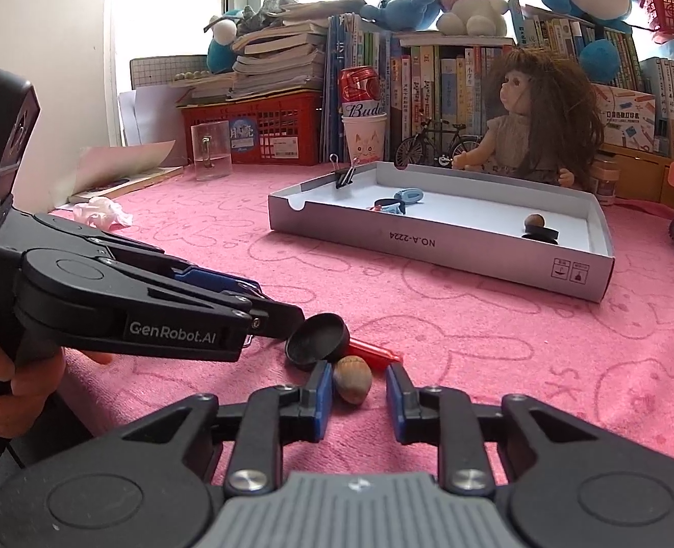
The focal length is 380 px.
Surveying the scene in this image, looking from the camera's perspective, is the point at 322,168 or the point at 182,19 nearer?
the point at 322,168

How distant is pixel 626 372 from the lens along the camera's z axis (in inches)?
6.26

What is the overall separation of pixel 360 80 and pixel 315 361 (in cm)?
53.4

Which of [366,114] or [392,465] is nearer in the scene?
[392,465]

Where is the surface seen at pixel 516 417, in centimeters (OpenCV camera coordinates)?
(4.0, 3.2, 7.4)

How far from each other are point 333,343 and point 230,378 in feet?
0.186

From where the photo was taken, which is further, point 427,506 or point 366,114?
point 366,114

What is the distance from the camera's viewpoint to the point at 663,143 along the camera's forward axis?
406 millimetres

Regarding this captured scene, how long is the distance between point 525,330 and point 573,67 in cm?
41.2

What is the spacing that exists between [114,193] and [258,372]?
57.3cm

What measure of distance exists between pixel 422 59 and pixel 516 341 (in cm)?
58.5

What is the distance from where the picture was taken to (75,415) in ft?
0.518

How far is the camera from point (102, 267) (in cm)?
12.5

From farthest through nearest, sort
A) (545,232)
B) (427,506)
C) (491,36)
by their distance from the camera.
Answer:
(491,36) → (545,232) → (427,506)

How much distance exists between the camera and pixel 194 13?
2.634 ft

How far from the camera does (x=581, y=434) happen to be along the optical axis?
63mm

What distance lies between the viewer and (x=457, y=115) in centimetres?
61.6

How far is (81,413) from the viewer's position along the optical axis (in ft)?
0.520

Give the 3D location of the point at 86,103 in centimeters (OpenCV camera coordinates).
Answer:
(-52.6, -35.2, 60.5)

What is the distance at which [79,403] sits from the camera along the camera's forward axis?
0.165 metres

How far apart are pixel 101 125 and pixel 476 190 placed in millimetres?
742

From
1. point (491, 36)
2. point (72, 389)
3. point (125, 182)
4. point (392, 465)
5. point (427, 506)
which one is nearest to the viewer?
point (427, 506)

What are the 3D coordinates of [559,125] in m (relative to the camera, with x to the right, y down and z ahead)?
(0.287, -0.195, 0.406)
